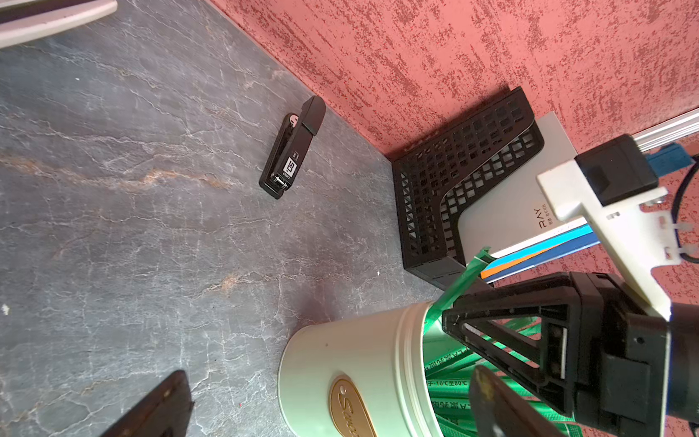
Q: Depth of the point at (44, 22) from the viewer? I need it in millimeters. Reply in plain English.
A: 174mm.
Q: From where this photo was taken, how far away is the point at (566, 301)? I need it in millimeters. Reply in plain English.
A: 168mm.
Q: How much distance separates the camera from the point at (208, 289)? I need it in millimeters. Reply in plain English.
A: I'd estimate 247mm.
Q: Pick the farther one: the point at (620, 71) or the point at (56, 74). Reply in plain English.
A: The point at (620, 71), I'd say.
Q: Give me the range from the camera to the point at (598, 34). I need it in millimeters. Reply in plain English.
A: Roughly 495mm.
